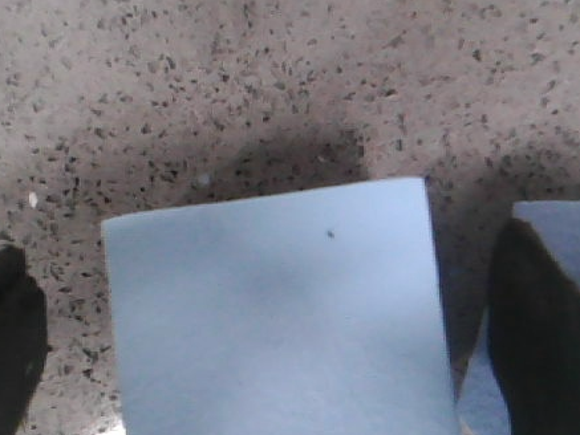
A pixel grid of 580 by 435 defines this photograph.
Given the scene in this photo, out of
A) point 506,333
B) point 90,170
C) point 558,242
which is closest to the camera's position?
point 506,333

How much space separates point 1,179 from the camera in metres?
0.175

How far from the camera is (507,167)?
0.583 feet

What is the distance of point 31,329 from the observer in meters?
0.094

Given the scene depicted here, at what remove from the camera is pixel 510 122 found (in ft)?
0.583

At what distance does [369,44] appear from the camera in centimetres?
17.7

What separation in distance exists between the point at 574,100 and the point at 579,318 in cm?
11.3

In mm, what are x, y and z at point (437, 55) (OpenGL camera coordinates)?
(41, 45, -177)

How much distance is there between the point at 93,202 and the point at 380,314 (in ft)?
0.304

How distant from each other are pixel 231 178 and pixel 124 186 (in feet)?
0.095

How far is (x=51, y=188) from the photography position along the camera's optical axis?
17.5 cm

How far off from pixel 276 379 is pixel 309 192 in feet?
0.109

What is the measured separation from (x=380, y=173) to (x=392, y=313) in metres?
0.067

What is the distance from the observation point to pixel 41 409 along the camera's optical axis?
0.175 metres

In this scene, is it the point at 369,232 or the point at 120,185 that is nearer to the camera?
the point at 369,232

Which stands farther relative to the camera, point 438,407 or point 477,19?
point 477,19

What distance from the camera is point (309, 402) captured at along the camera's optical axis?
4.60 inches

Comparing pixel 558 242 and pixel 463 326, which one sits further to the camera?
pixel 463 326

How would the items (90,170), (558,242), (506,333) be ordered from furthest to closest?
(90,170) > (558,242) > (506,333)

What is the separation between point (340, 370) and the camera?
0.117 metres

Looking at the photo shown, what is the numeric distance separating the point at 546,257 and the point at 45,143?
0.436 ft

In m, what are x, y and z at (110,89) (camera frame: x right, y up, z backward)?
(-0.049, 0.035, -0.175)

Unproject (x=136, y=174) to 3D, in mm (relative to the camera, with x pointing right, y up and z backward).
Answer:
(-42, 12, -175)
